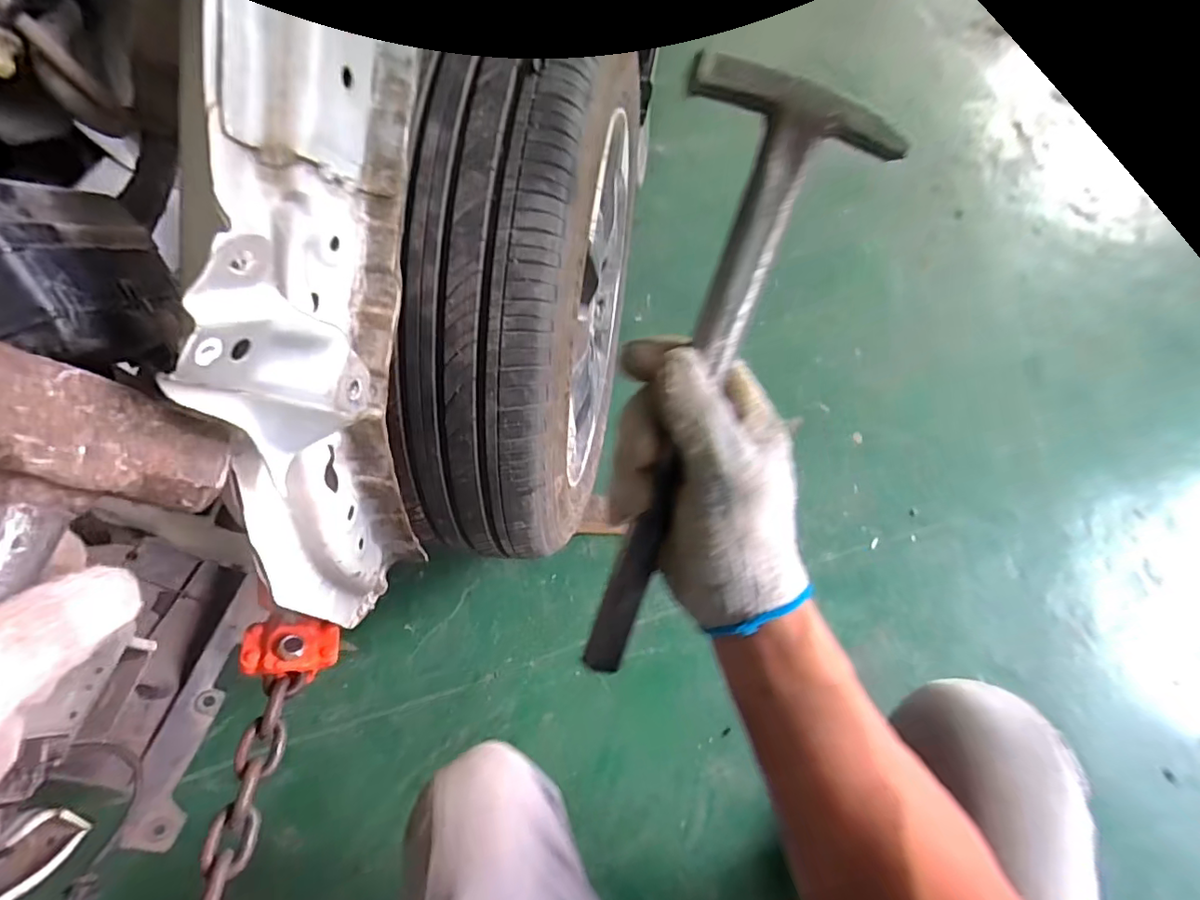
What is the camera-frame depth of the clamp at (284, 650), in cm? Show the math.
Edge pixels: (240, 643), (340, 655)
True span parallel to the image plane ≈ 7.2 cm
Span in pixels = √((340 − 240)² + (655 − 643)²) = 101 px
Focal length ≈ 550 px
Depth = focal length × true span ÷ span in pixels = 550 × 7.2 ÷ 101 = 39.2 cm
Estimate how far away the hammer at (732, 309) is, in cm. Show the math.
Edge pixels: (881, 117), (583, 658)
True span parallel to the image plane ≈ 30.1 cm
Span in pixels = √((881 − 583)² + (658 − 117)²) = 618 px
Depth = focal length × true span ÷ span in pixels = 550 × 30.1 ÷ 618 = 26.8 cm
